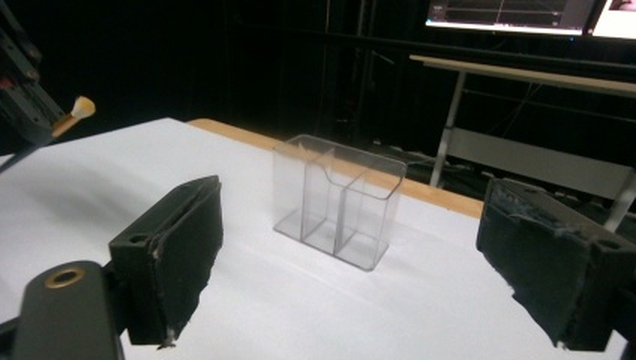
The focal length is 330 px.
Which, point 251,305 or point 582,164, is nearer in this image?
point 251,305

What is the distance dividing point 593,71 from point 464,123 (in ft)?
3.38

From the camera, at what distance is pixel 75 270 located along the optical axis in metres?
0.06

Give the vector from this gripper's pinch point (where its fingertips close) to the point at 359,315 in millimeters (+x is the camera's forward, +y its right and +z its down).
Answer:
(170, 28, 112)

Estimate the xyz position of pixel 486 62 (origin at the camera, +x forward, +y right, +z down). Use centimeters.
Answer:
(96.7, 50.5, -35.0)

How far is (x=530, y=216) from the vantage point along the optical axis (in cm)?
7.8

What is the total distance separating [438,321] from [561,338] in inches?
9.30

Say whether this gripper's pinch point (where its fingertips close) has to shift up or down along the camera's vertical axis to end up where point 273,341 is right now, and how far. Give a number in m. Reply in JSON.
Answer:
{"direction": "down", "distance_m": 0.120}

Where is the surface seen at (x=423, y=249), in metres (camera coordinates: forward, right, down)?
(0.371, 0.121, 0.080)

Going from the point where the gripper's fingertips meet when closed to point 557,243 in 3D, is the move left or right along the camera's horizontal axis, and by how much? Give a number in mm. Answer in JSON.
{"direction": "right", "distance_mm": 43}

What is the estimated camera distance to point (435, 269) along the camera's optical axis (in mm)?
343

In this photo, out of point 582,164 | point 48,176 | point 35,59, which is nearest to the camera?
point 35,59

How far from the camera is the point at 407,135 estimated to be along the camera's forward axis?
7.321ft

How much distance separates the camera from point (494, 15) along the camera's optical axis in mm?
1363

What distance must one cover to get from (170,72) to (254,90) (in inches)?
16.77

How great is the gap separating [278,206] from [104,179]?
0.27 m

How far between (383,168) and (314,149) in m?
0.08

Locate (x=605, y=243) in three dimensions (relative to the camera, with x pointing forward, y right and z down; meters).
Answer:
(0.063, 0.056, 0.012)

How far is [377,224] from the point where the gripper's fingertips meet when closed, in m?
0.20

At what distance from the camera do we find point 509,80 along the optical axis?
1.65m

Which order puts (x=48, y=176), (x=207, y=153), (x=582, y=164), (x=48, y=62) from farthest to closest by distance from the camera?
1. (x=582, y=164)
2. (x=48, y=62)
3. (x=207, y=153)
4. (x=48, y=176)

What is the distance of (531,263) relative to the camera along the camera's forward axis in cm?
7.7

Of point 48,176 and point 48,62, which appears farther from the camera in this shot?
point 48,62

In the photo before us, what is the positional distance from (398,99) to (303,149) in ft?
6.32

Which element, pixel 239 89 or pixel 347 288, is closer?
pixel 347 288

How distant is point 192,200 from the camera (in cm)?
7.9

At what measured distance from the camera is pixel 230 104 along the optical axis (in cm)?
162.5
